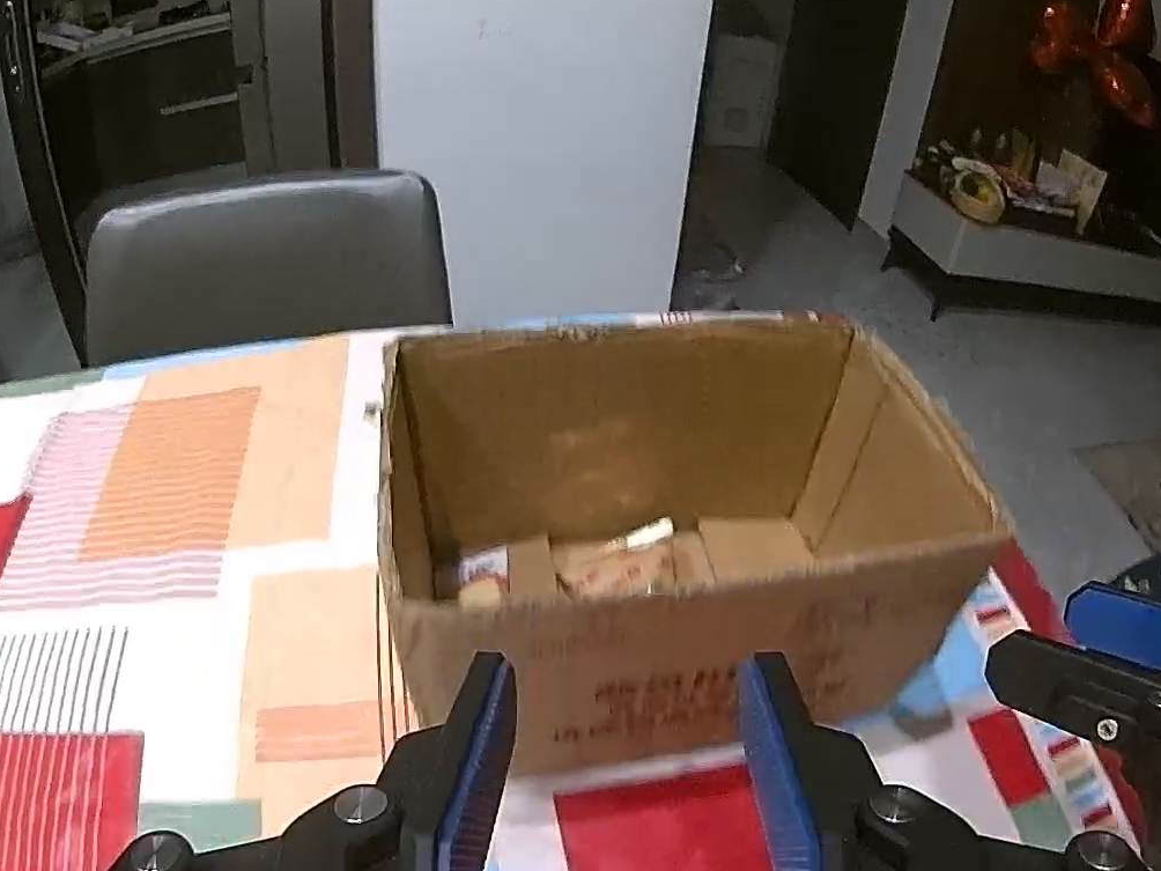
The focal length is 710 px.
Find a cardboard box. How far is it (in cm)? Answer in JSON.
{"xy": [844, 516], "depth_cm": 38.9}
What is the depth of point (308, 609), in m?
0.374
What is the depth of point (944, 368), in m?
2.010
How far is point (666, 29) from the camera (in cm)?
109.3
